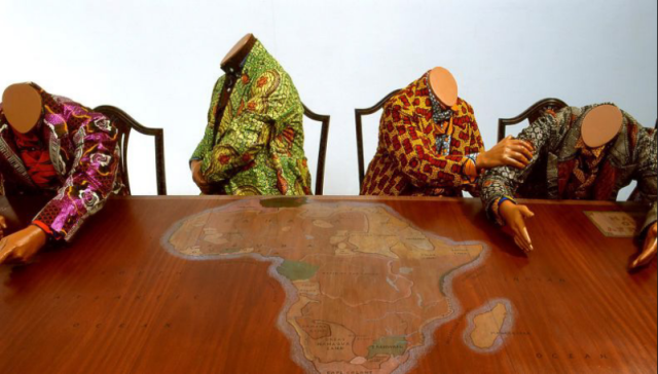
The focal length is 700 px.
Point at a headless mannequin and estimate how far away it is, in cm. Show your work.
Pixel: (593, 138)
Edges: (532, 249), (620, 111)
Apparent span = sqrt((620 - 532)^2 + (249 - 111)^2) = 164 px
True span ≈ 48.4 cm
Depth = focal length * true span / apparent span = 700 * 48.4 / 164 = 206.6 cm
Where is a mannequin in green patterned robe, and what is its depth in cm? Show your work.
Pixel: (253, 133)
Edges: (251, 194), (257, 42)
Apparent span = sqrt((257 - 251)^2 + (194 - 42)^2) = 152 px
True span ≈ 54.9 cm
Depth = focal length * true span / apparent span = 700 * 54.9 / 152 = 252.8 cm
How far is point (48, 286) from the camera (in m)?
1.876
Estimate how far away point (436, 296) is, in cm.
182.0
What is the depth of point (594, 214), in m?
2.201
